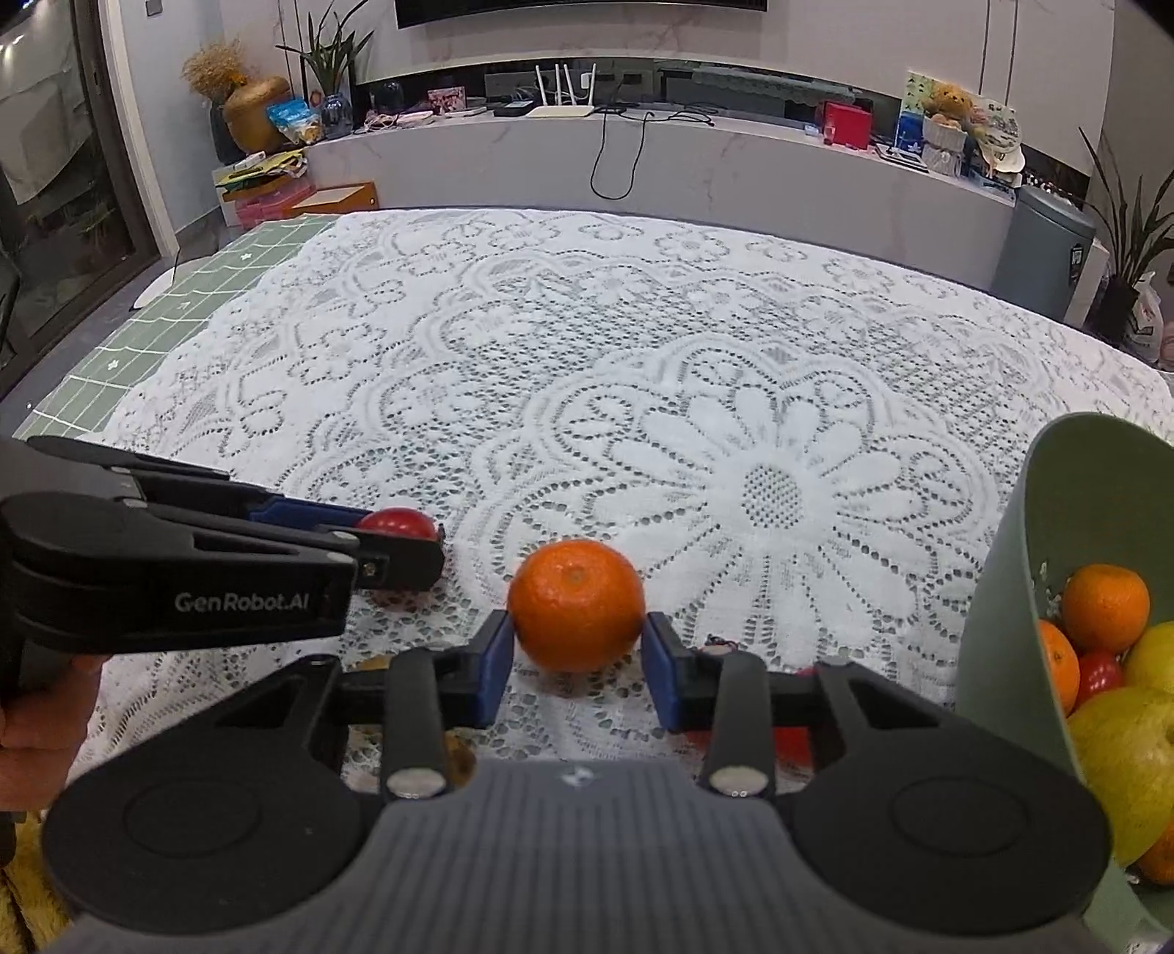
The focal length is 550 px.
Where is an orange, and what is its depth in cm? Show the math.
Position in the image: (577, 597)
Endpoints: (556, 542), (599, 668)
Apparent size = √((599 - 556)² + (668 - 542)²) = 133 px
True size ≈ 3.8 cm
Distance from the camera = focal length × true size / apparent size = 550 × 3.8 / 133 = 15.7 cm
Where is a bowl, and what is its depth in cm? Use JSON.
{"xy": [1045, 528], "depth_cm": 16.7}
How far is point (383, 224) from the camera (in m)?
0.488
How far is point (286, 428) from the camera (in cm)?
27.5
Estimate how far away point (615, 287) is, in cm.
36.0
